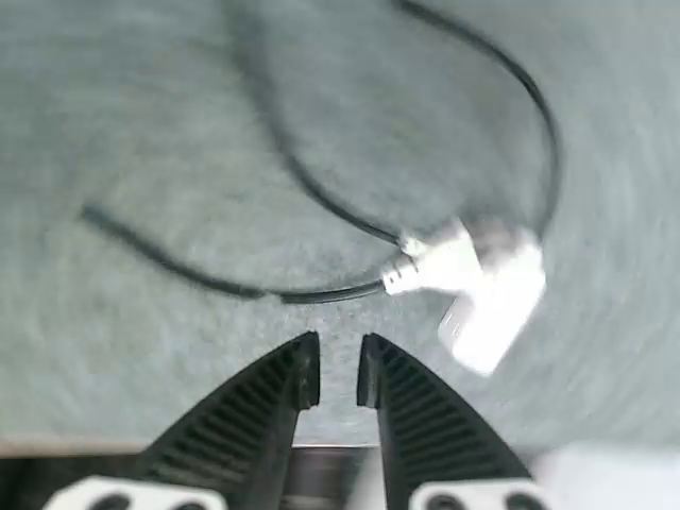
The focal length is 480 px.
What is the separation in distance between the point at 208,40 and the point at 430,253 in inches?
5.19

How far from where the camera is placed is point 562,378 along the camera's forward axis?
1.014 ft

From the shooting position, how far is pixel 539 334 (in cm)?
28.4

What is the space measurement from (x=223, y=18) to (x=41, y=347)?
144mm

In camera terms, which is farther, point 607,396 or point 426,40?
point 607,396

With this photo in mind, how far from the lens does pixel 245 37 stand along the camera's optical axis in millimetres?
166

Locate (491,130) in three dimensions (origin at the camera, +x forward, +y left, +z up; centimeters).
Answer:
(21.5, -6.9, 5.4)

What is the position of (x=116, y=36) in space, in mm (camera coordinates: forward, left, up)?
(153, 70, 68)

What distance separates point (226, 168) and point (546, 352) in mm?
222

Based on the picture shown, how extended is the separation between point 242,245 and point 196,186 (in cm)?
3.1

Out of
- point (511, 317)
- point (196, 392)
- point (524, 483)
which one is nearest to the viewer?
point (524, 483)

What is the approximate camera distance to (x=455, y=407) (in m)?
0.096

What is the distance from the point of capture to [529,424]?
12.53 inches

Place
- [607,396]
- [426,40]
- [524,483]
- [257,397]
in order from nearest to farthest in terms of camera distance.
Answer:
[524,483]
[257,397]
[426,40]
[607,396]

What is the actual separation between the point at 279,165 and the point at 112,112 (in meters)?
0.060

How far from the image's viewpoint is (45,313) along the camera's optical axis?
0.607ft

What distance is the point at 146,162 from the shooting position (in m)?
0.171

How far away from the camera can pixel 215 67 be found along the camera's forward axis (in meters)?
0.166

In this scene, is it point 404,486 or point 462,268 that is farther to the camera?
point 462,268

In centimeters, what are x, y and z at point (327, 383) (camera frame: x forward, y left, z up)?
(24.8, 0.4, -6.8)

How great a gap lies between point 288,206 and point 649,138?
7.41 inches

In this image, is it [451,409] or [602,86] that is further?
[602,86]

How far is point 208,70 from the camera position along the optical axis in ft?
0.545
